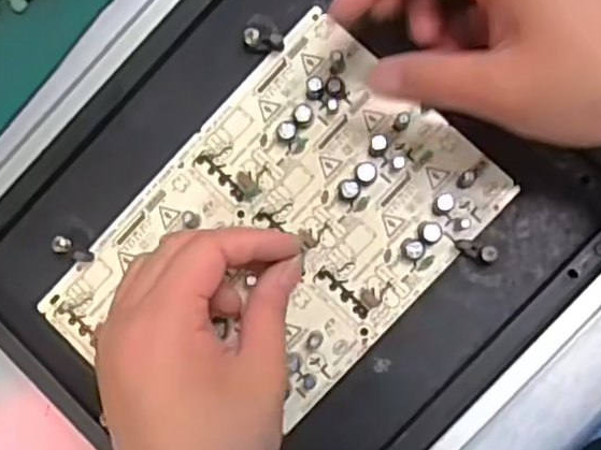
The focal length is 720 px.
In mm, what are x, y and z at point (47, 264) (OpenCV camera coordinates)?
(-130, 20, 367)

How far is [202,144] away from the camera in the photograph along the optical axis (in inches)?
14.38

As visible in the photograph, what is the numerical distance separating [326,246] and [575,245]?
0.118 metres

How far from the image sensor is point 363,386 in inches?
13.86

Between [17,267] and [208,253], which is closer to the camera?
[208,253]

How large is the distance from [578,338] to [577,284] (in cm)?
2.5

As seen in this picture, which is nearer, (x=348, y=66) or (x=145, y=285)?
(x=145, y=285)

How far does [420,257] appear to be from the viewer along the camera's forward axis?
345 millimetres

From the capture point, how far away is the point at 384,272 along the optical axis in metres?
0.354

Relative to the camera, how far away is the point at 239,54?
36.5 cm

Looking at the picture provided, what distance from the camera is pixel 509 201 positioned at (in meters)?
0.349

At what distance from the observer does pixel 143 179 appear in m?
0.368

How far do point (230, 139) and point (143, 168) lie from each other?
48 mm

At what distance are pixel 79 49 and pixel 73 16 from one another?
1.7cm

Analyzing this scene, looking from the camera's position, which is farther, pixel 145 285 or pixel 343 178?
pixel 343 178

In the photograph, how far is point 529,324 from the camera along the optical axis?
0.344 m

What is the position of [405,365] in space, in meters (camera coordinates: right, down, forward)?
(0.051, 0.068, 0.351)

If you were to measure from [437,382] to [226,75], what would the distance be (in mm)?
184

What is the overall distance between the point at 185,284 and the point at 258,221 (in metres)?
0.083

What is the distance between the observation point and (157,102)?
37.1 cm

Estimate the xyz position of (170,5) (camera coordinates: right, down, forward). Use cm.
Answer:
(-6.6, -11.2, 36.7)
